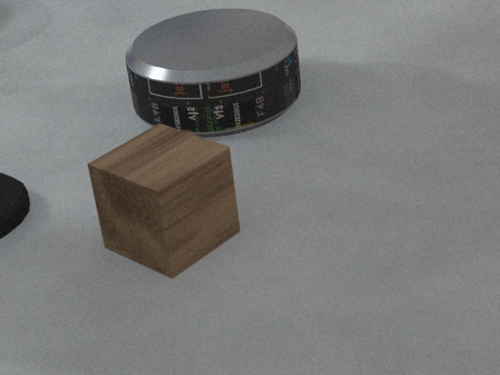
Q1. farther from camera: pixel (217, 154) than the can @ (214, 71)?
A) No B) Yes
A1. A) No

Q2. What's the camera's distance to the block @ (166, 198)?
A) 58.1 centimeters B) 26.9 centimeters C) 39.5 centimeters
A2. C) 39.5 centimeters

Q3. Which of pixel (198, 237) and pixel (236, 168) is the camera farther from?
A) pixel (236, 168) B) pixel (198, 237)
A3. A) pixel (236, 168)

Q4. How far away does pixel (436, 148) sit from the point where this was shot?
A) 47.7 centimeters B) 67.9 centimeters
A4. A) 47.7 centimeters

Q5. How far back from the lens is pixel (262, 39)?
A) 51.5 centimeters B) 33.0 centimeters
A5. A) 51.5 centimeters

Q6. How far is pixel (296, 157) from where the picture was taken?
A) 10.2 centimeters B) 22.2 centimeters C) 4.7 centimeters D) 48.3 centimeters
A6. D) 48.3 centimeters

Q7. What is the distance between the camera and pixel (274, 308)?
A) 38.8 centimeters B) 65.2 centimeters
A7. A) 38.8 centimeters

